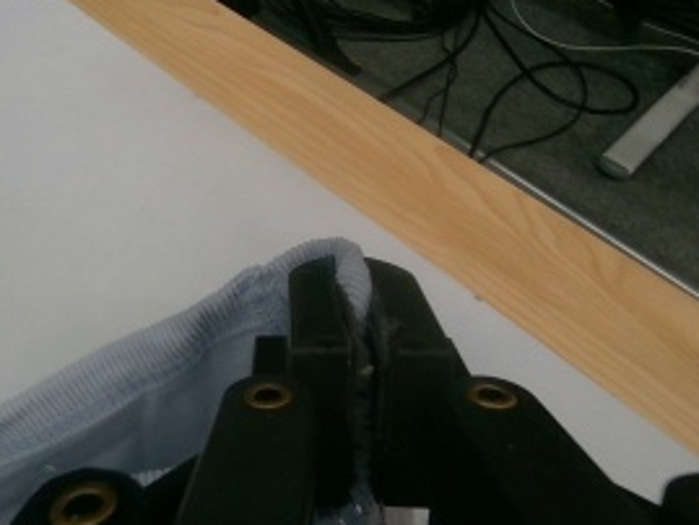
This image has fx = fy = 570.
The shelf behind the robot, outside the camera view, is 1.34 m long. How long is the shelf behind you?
1.34 m

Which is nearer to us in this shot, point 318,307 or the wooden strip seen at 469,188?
point 318,307

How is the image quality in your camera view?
Slightly blurry and grainy

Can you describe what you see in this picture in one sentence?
My black gripper is pinching the edge of a light blue fabric over a white surface with a wood-coloured border, and dark cables lie on the floor beyond it.

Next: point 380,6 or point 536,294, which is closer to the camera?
point 536,294

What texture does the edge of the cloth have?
Fine ribbing

